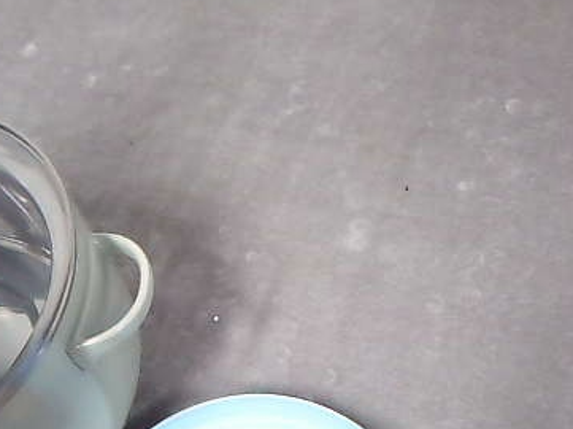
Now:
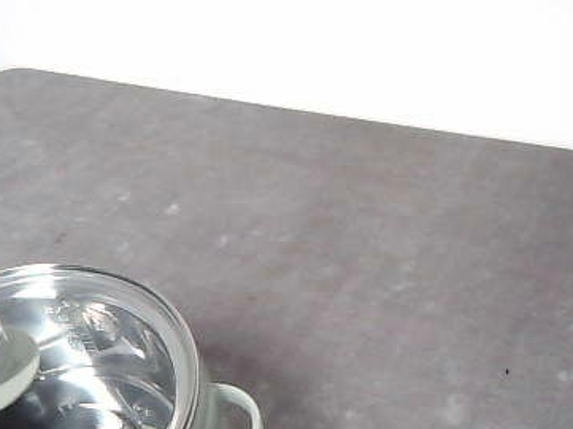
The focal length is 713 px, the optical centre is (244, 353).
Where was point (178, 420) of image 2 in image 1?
[57, 277]
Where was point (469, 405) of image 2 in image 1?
[370, 229]
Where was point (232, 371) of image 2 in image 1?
[120, 224]
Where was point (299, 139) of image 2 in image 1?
out of view
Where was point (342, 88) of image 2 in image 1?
out of view
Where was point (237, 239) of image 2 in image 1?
[108, 76]
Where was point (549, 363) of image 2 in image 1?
[449, 174]
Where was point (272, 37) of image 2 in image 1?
out of view
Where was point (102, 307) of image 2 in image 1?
out of view
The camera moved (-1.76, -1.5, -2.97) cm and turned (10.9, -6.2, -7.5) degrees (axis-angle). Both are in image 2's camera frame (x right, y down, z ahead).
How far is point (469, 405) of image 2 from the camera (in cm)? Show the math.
Same point in image 1: (370, 229)
Lens distortion: small
Corrected for the turn = (370, 229) rotated by (-10.9, 6.2, 7.5) degrees = (456, 387)
Disparity in y = 387 − 405 = -18 px
Pixels from centre = 387 − 353 = 34 px
Depth = (focal length × move down − pixels from centre × move ahead) ÷ disparity = (713 × (-1.5) − 34 × (-2.97)) ÷ (-18) = (-1069.5 − (-100.98)) ÷ (-18) = -968.52 ÷ (-18) = 53.8 cm
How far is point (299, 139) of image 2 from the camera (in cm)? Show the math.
Same point in image 1: out of view, so can't triangulate
Depth by eye ≈ 79.6 cm
